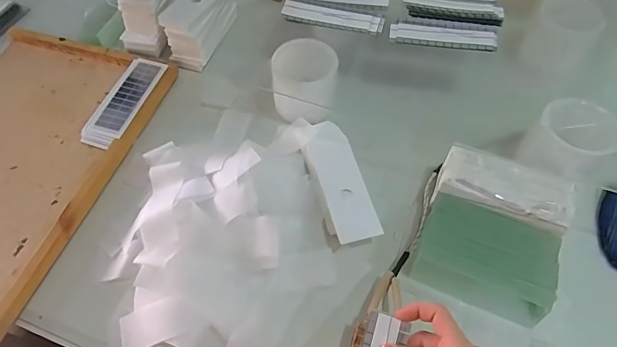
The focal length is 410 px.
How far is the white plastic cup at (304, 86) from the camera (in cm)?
57.7
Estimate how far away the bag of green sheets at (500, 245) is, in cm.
47.5
